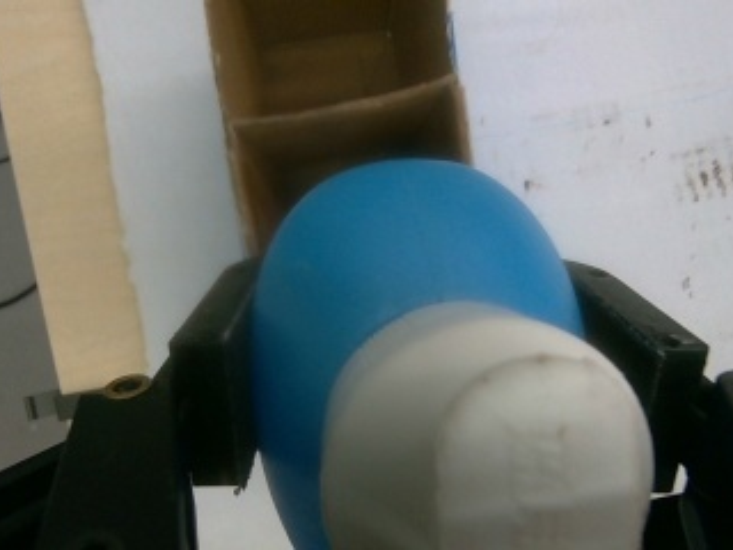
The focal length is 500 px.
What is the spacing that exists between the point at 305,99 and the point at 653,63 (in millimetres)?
263

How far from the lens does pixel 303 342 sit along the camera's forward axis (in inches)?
3.05

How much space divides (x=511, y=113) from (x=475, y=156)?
0.043m

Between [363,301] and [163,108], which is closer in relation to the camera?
[363,301]

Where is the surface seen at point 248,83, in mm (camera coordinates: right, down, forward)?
(-67, -109, 283)

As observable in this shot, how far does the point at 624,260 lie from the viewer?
378 millimetres

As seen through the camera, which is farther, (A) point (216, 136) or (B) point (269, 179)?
(A) point (216, 136)

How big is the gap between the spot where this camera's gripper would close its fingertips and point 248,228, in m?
0.116

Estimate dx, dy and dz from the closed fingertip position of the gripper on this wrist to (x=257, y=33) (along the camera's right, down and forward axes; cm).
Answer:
(-8.4, -17.3, 22.5)

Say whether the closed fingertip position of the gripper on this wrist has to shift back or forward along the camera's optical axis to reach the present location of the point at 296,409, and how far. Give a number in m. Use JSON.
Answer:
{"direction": "back", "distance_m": 0.037}

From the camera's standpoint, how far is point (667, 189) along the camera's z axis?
377 mm

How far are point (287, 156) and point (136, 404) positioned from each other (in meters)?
0.240

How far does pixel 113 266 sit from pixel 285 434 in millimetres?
356

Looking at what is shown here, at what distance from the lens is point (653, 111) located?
1.226ft

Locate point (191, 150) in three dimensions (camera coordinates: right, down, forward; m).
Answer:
(-0.131, -0.094, 0.371)

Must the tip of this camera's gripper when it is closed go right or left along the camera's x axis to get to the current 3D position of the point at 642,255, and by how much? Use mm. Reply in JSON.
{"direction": "right", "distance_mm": 201}

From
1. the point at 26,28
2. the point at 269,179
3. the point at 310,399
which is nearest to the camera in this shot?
the point at 310,399

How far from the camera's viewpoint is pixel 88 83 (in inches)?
14.60

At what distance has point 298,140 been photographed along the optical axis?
0.802 ft

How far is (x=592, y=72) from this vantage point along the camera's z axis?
0.372 meters

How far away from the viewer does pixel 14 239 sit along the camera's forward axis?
43.91 inches

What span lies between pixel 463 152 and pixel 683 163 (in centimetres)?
26.3

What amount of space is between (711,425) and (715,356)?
0.385m

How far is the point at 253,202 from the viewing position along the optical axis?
0.219 m

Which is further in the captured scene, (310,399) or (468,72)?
(468,72)

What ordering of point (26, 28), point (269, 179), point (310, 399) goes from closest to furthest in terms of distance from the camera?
point (310, 399), point (269, 179), point (26, 28)

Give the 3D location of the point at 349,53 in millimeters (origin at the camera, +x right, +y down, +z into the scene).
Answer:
(-13, -161, 362)
